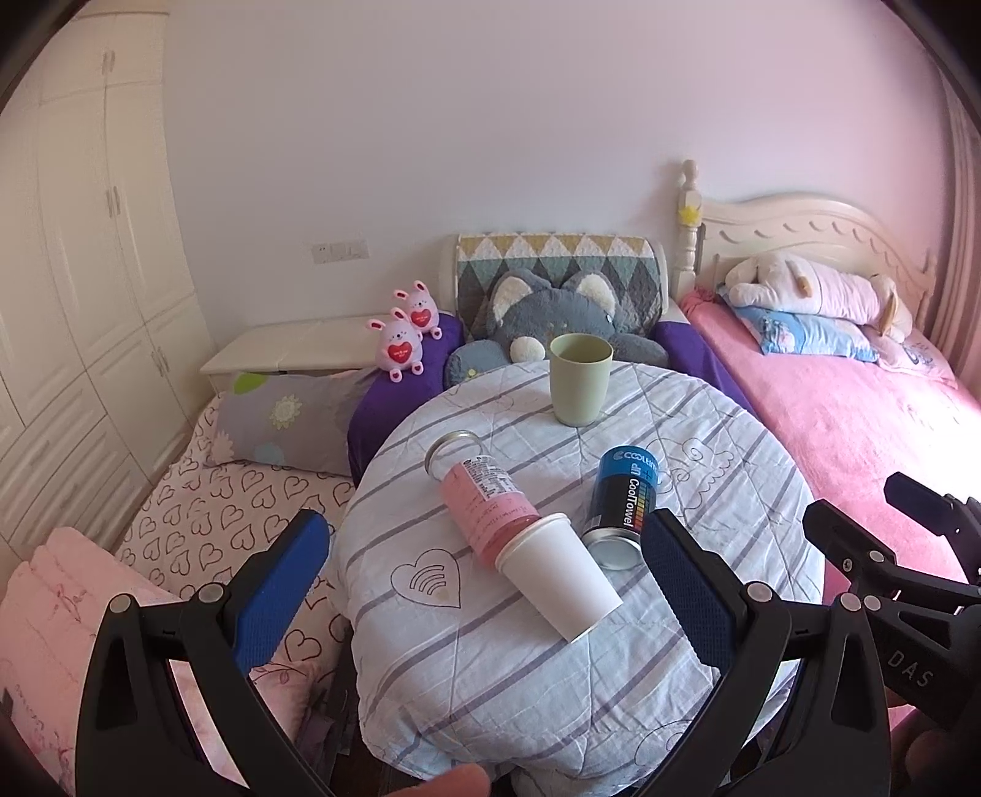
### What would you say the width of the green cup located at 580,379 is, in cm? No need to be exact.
7

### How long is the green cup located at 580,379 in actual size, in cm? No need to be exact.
12

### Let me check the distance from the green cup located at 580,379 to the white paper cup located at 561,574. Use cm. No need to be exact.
24

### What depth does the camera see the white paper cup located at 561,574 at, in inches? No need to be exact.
10

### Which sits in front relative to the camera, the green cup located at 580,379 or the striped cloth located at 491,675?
striped cloth

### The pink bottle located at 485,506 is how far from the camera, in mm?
311

